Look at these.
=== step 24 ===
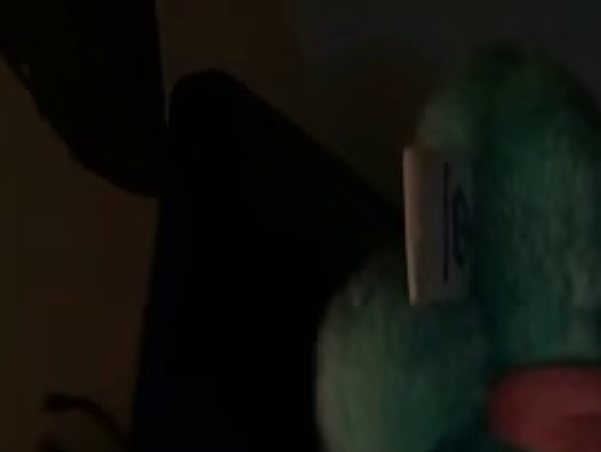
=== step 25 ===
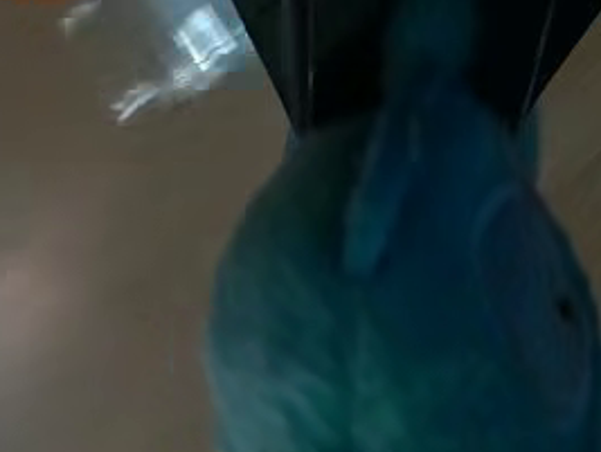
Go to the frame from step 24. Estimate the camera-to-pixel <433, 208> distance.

9.8 cm

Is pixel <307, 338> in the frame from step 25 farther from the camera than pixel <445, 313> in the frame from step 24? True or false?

False

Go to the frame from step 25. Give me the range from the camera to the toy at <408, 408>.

6.9 cm

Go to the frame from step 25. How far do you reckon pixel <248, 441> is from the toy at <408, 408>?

1.7 cm

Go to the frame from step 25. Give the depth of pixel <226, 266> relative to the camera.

8.2 cm

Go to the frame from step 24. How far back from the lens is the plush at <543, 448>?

9.8 cm

